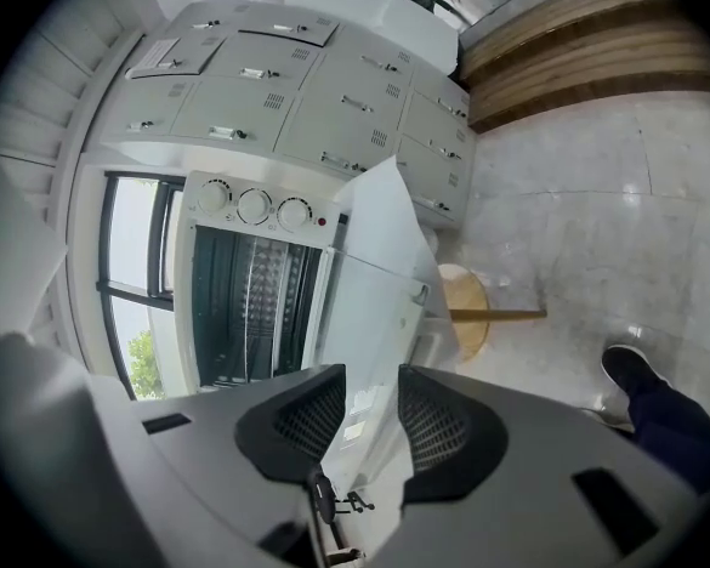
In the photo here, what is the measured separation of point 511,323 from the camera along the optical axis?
0.607 meters

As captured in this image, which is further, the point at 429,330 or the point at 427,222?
the point at 427,222

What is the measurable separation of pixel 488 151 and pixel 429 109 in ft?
1.325

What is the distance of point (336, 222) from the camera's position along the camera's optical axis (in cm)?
29.6

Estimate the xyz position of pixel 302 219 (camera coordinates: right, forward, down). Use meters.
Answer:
(-0.079, 0.264, -0.097)

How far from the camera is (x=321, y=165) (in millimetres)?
616

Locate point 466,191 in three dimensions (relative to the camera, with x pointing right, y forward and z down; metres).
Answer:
(0.619, 0.850, -0.519)

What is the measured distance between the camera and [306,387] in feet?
0.237

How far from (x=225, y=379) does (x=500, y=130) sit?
1.526m

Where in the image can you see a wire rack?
[248,297]

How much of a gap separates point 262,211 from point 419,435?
0.980 feet

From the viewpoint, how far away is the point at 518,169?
0.581 metres

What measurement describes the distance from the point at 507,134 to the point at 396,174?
108.6 centimetres

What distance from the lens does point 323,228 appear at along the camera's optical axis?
0.291 meters

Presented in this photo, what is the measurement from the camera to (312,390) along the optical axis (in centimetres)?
7.3

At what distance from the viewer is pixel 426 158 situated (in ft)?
2.405

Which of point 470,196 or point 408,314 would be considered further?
point 470,196

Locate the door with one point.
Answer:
(382, 273)

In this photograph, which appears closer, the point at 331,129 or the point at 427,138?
the point at 331,129
